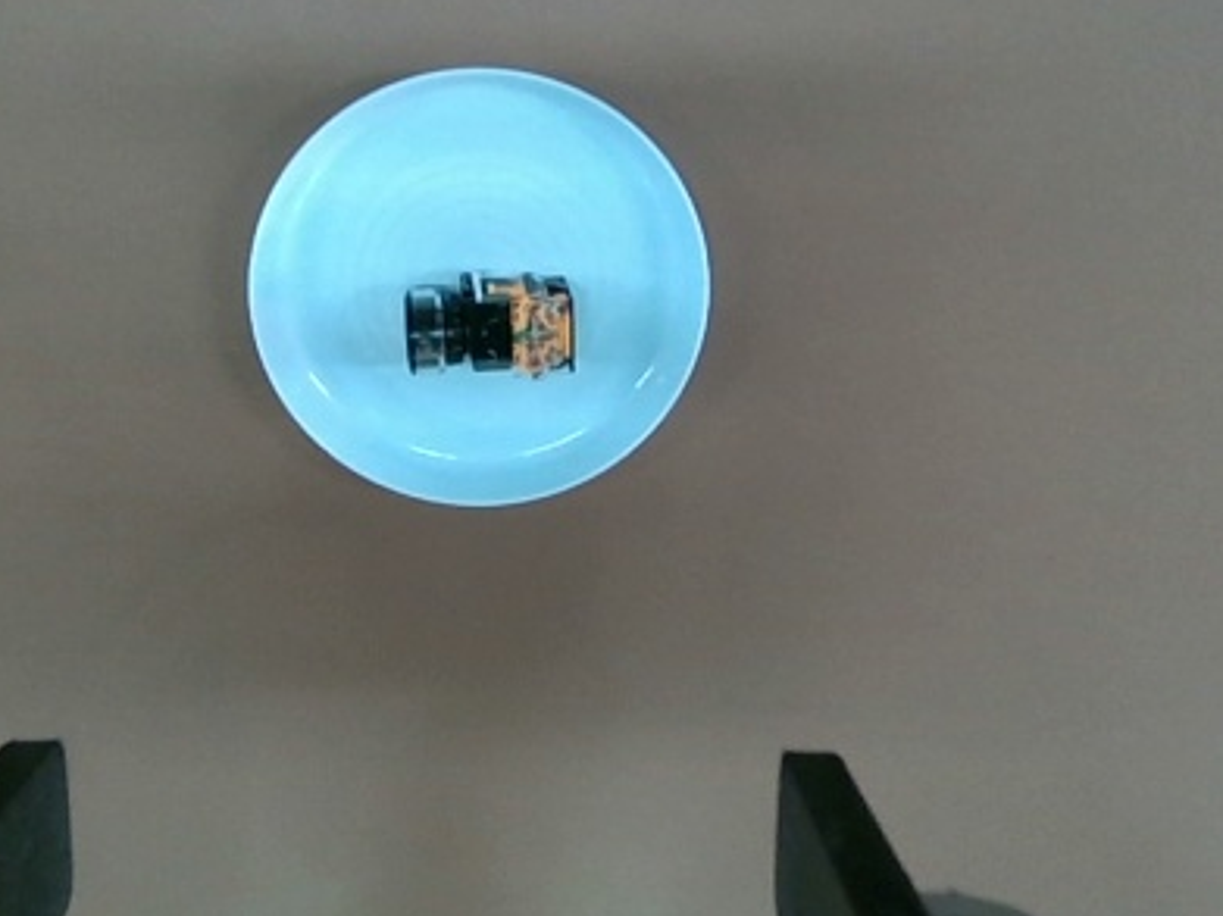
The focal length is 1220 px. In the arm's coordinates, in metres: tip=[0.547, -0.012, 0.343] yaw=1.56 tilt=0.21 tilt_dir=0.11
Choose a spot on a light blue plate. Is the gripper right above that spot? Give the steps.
Light blue plate: pixel (461, 170)
Where the gripper would land: (454, 215)
Error right in the picture ≈ 0.003 m
Error up in the picture ≈ 0.019 m
Picture right, in the arm's axes = (cos(yaw), sin(yaw)) = (cos(1.56), sin(1.56)) = (0.011, 1.000)
Picture up, in the arm's axes = (-sin(yaw), cos(yaw)) = (-1.000, 0.011)
Move = error right × picture right + error up × picture up = 0.003 × (0.011, 1.000) + 0.019 × (-1.000, 0.011) = (-0.019, 0.003) m
Goal = tip + move = (0.547, -0.012) + (-0.019, 0.003) = (0.528, -0.009) m
Length of the move = √((-0.019)² + 0.003²) = 0.019 m
Lined up (within 0.02 m)? 0.019 < 0.02, so yes
